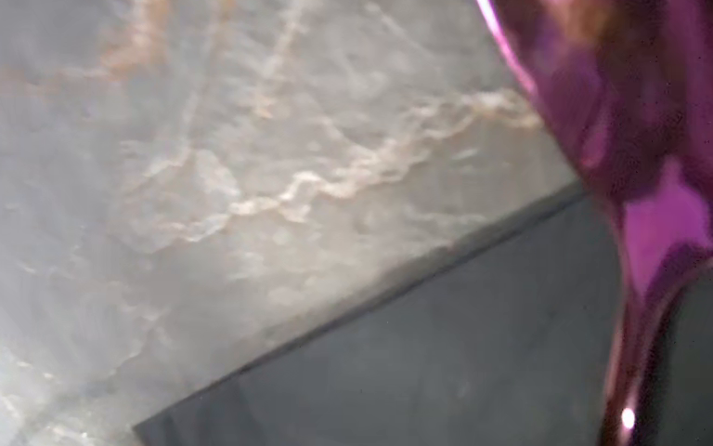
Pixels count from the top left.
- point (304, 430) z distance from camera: 11.8cm
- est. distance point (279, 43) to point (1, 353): 18.1cm
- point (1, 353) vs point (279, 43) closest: point (279, 43)
